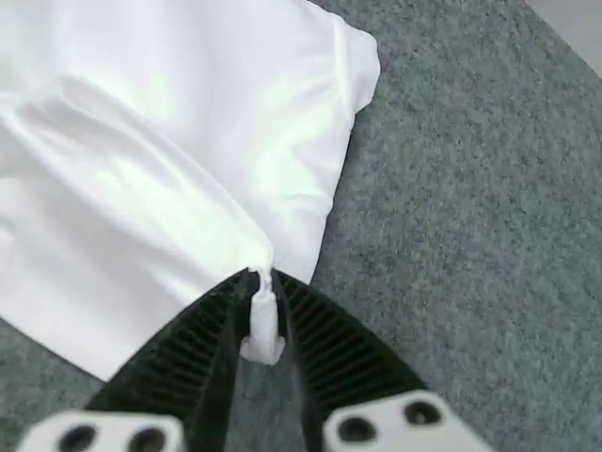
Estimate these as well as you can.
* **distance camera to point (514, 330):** 270 mm
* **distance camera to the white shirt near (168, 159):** 172 mm
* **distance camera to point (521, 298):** 278 mm
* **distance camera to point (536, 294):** 284 mm
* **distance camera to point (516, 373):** 263 mm
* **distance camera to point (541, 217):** 299 mm
